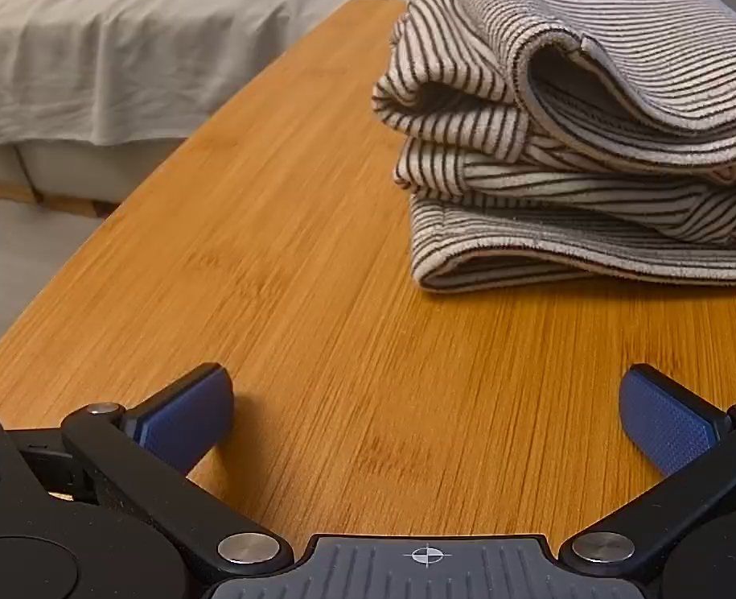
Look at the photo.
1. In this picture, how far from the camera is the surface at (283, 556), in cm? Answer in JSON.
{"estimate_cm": 6.7}
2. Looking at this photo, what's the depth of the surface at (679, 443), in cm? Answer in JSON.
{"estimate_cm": 10.4}
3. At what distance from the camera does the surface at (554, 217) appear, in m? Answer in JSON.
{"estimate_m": 0.182}
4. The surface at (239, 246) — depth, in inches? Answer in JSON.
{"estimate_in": 8.2}
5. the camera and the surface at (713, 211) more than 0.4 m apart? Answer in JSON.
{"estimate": false}
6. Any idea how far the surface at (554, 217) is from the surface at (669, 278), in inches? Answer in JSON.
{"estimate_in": 1.6}
